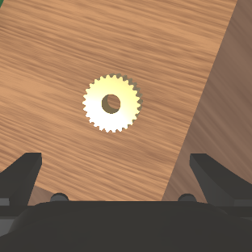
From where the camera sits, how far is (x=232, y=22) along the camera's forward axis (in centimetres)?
20.1

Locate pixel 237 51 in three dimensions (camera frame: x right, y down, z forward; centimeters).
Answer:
(7.4, -4.9, 20.5)

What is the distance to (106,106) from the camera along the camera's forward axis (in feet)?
0.716

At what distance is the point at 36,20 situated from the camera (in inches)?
8.65

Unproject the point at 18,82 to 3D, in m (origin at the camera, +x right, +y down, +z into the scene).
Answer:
(-0.084, -0.035, 0.233)

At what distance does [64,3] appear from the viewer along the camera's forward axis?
0.701ft

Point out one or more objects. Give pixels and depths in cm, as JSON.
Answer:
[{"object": "gear", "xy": [103, 107], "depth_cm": 20.9}]

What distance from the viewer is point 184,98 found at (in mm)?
216

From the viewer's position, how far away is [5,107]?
23.9 centimetres

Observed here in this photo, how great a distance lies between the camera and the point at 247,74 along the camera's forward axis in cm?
20.7

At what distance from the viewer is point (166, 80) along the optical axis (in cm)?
21.5
